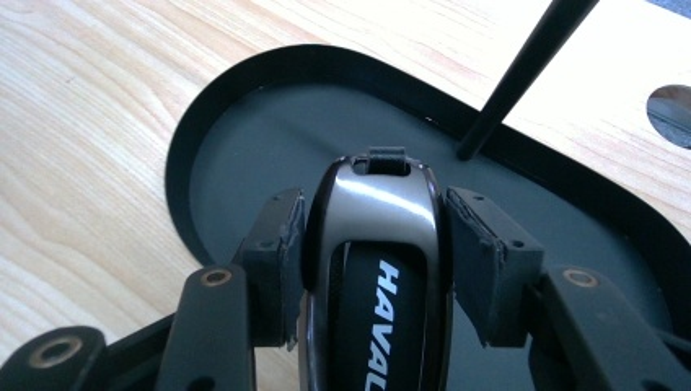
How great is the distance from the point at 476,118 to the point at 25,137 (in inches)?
11.29

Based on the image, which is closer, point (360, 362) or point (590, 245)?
point (360, 362)

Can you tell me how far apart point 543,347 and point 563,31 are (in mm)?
116

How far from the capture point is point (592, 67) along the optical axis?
245mm

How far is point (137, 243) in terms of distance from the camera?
8.23 inches

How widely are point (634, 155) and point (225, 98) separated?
0.866ft

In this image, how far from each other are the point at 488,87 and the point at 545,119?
1.69 inches

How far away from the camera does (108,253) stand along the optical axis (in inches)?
8.16

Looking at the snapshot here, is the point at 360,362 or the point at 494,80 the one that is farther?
the point at 494,80

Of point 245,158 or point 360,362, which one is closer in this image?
point 360,362

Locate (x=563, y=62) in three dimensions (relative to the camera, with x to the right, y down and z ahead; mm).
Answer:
(153, -93, 247)

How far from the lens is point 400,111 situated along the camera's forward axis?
234 mm

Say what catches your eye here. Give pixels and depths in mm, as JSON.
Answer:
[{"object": "dark tray", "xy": [246, 147], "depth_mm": 228}, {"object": "thin black rod", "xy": [523, 74], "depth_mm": 149}]

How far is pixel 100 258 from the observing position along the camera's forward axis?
0.677 feet

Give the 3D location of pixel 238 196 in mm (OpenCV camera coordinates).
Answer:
(-65, 1, 217)

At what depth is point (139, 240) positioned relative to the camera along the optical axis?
8.25 inches

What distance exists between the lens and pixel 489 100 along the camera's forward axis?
0.575 ft

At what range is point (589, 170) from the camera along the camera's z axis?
0.616 feet
